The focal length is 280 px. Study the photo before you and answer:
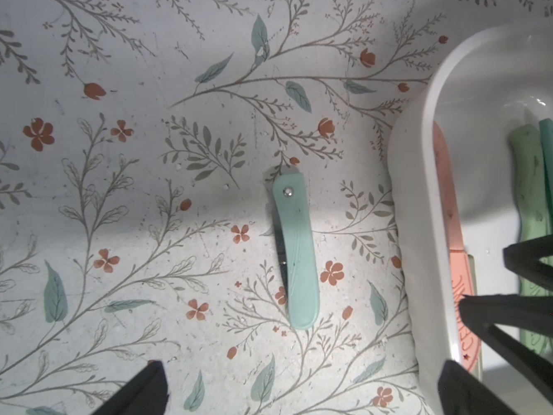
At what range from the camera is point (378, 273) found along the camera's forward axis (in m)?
0.191

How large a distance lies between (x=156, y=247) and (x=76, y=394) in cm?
9.9

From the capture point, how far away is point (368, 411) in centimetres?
19.3

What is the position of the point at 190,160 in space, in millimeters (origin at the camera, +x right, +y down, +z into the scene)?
(-53, -28, 184)

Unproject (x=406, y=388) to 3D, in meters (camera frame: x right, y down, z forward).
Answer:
(0.097, 0.126, 0.194)

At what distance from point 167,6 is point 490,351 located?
1.041ft

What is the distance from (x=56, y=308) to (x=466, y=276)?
10.44 inches

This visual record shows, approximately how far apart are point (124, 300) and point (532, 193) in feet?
0.945

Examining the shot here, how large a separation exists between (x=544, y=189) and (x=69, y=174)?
1.045ft

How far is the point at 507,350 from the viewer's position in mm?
118

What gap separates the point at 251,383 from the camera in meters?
0.188

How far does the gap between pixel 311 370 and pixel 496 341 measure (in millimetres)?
115

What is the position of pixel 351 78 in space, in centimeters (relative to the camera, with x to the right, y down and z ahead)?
(5.2, -8.2, 18.8)

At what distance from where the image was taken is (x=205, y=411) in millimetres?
187

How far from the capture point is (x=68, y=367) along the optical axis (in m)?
0.183

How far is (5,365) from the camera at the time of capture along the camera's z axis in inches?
7.13

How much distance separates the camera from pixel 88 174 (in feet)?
0.595

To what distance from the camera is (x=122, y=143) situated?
18.2 cm
